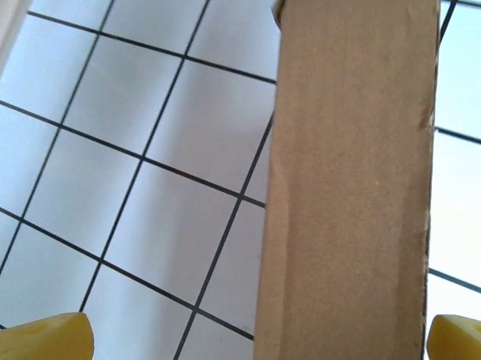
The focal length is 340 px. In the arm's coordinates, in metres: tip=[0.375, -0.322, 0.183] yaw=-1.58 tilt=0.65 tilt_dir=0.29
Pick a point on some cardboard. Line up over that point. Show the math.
Cardboard: at (340, 319)
Spot straight below the gripper: (259, 330)
Error right in the image ≈ 0.022 m
Error up in the image ≈ 0.004 m
Image right, in the arm's axes = (cos(yaw), sin(yaw)) = (cos(-1.58), sin(-1.58)) = (-0.009, -1.000)
Image up, in the arm's axes = (-sin(yaw), cos(yaw)) = (1.000, -0.009)
Move = error right * image right + error up * image up = 0.022 * (-0.009, -1.000) + 0.004 * (1.000, -0.009) = (0.004, -0.022) m
Target = tip + move = (0.375, -0.322) + (0.004, -0.022) = (0.379, -0.344) m
Length of the move = sqrt(0.004^2 + (-0.022)^2) = 0.022 m
Lined up before the move (within 0.02 m)? 0.022 >= 0.02, so no
